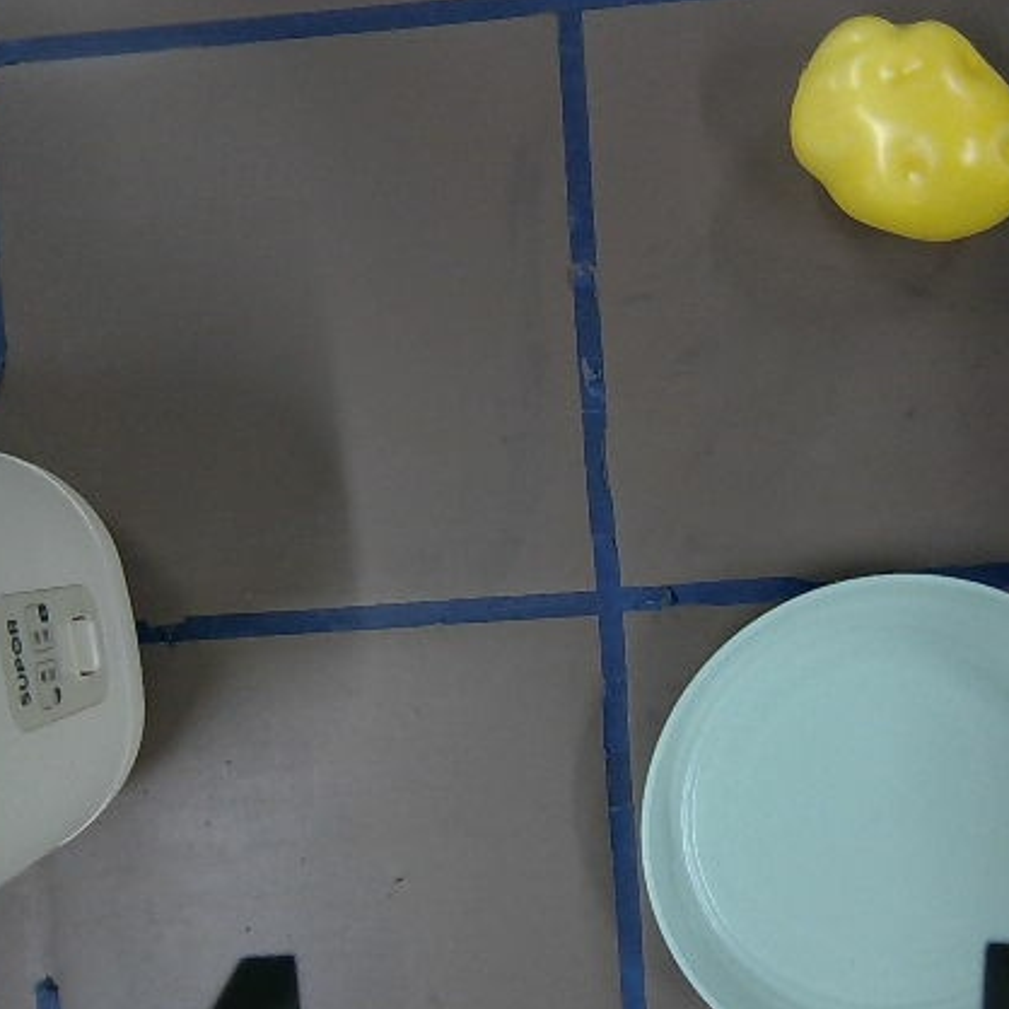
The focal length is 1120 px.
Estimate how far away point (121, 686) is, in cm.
41.9
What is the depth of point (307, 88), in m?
0.455
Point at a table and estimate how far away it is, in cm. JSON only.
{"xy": [884, 399], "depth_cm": 45.0}
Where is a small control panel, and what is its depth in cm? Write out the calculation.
Pixel: (47, 660)
Endpoints: (43, 592), (61, 719)
Size in pixels = √((61 − 43)² + (719 − 592)²) = 128 px
Physical size ≈ 4.2 cm
Depth = focal length × physical size / size in pixels = 1120 × 4.2 / 128 = 36.8 cm
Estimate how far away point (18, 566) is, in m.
0.359
